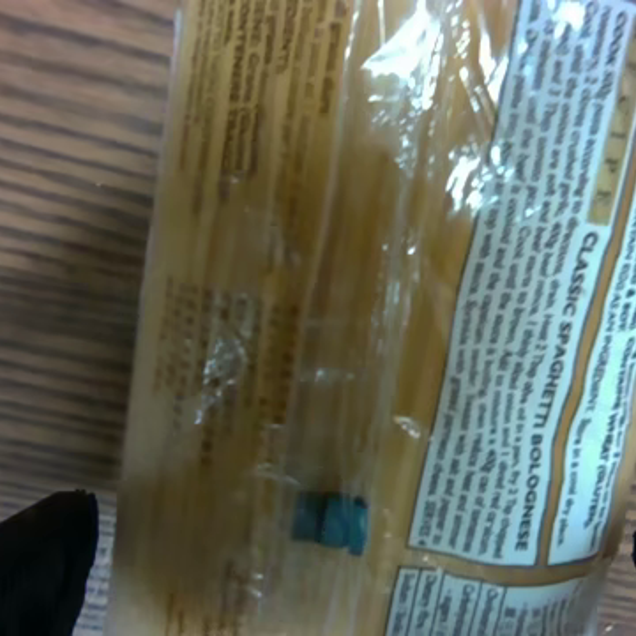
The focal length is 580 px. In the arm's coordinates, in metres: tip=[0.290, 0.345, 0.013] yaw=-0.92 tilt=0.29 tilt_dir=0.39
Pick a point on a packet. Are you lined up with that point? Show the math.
Packet: at (431, 166)
Spot straight below the gripper: (364, 526)
Offset right in the image ~ 0.007 m
Offset up in the image ~ 0.057 m
Image right, in the arm's axes = (cos(yaw), sin(yaw)) = (cos(-0.92), sin(-0.92)) = (0.606, -0.796)
Image up, in the arm's axes = (-sin(yaw), cos(yaw)) = (0.796, 0.606)
Move = offset right * image right + offset up * image up = 0.007 * (0.606, -0.796) + 0.057 * (0.796, 0.606) = (0.050, 0.029) m
Target = tip + move = (0.290, 0.345) + (0.050, 0.029) = (0.340, 0.374) m
Distance to move = sqrt(0.050**2 + 0.029**2) = 0.058 m
Lined up (within 0.02 m)? 0.058 >= 0.02, so no
